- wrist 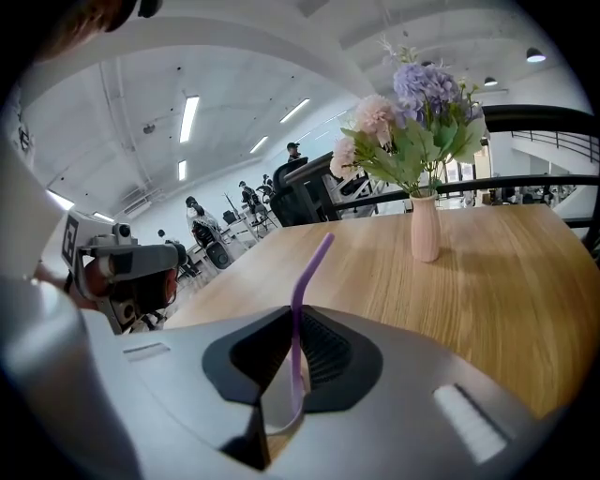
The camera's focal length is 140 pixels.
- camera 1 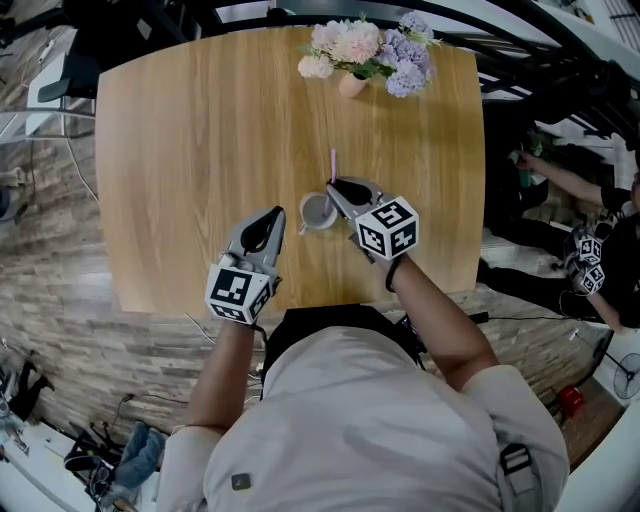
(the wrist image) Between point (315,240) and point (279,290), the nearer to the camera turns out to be point (279,290).
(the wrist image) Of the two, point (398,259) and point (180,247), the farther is point (398,259).
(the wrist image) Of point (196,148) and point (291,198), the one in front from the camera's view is point (291,198).
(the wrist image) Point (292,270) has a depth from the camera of 42.4 centimeters.
